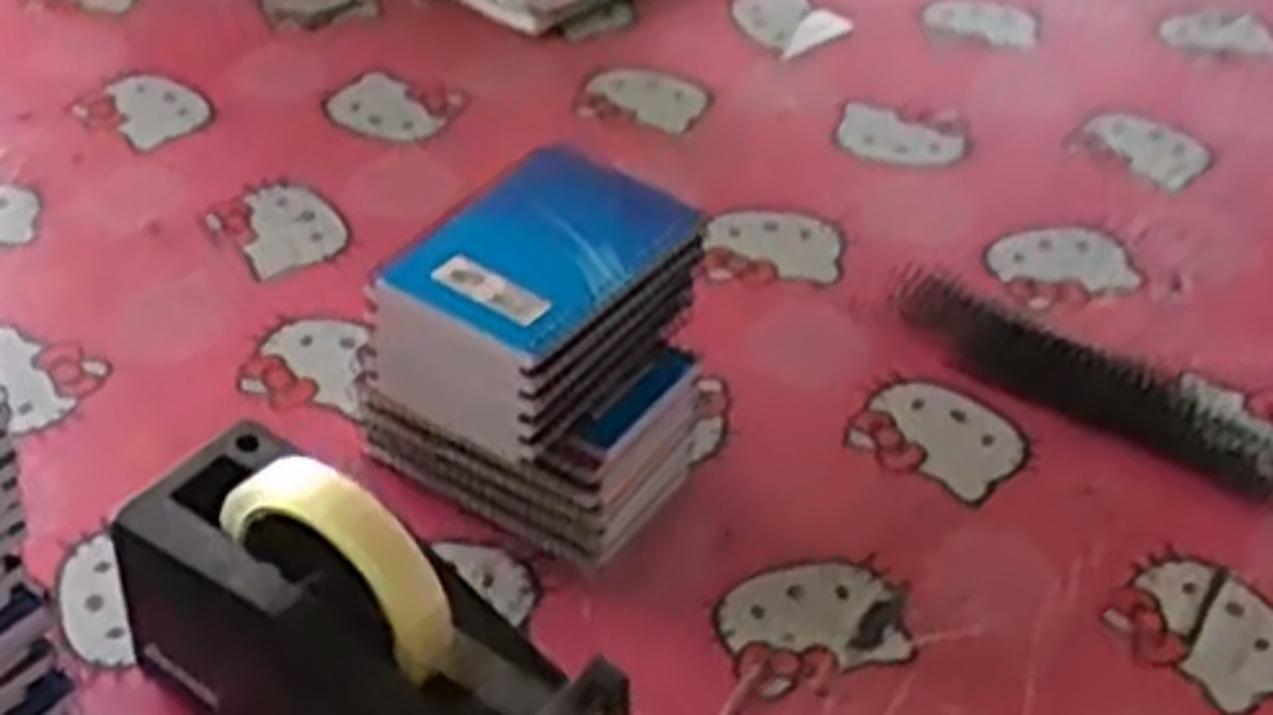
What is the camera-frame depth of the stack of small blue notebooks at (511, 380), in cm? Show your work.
Opposite edges: (562, 146), (564, 559)
True span across the line of sight ≈ 18.6 cm
Span in the image = √((564 − 562)² + (559 − 146)²) = 413 px
Focal length ≈ 1580 px
Depth = focal length × true span / span in the image = 1580 × 18.6 / 413 = 71.2 cm
